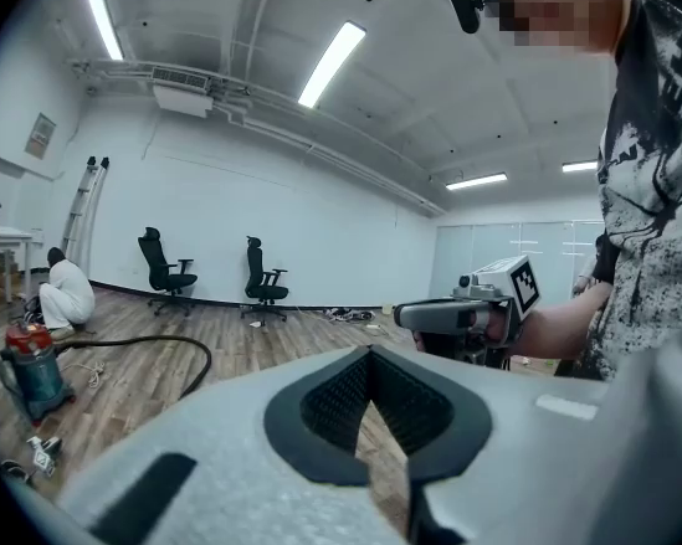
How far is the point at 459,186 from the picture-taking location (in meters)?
3.018

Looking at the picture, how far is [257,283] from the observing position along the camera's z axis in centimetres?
266.4

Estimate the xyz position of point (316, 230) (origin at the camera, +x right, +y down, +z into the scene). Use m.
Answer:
(-0.459, -0.764, 3.378)

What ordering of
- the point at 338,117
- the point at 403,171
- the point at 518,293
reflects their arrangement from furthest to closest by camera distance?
the point at 403,171 > the point at 338,117 > the point at 518,293

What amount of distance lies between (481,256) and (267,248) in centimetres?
441.9

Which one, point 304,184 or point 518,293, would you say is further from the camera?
point 304,184

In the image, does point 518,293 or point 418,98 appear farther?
point 418,98

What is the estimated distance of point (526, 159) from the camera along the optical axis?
2.305 meters

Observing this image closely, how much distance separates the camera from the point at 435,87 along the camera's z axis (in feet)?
5.917

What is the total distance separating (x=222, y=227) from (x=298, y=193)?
1373 millimetres

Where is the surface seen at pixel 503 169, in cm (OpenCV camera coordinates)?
(355.8, -226.4, 289.4)

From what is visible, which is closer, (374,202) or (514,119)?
(514,119)

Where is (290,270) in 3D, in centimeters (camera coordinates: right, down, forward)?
(-88.2, -3.8, 325.1)

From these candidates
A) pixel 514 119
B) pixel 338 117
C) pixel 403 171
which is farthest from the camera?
pixel 403 171

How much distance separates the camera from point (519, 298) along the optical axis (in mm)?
169

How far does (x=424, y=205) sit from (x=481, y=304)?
4.734 m

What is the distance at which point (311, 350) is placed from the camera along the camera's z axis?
2033 millimetres

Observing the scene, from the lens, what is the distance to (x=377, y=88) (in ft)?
6.966

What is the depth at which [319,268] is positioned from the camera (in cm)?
351.0

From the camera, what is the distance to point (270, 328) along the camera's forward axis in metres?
2.442

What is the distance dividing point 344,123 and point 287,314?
10.005ft

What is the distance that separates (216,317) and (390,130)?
4204mm

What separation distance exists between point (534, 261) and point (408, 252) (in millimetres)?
2890
